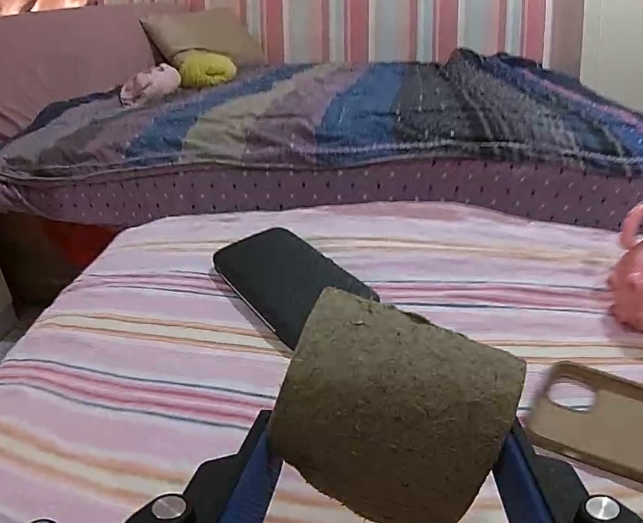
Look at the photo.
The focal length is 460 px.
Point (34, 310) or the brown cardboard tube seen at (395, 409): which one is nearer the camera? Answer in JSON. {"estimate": "brown cardboard tube seen at (395, 409)"}
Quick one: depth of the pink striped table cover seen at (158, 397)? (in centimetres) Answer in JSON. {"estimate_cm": 28.7}
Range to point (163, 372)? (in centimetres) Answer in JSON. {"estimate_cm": 30.8}
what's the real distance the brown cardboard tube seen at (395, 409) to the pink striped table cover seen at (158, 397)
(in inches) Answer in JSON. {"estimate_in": 9.2}
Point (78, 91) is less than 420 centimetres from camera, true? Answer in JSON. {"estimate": true}
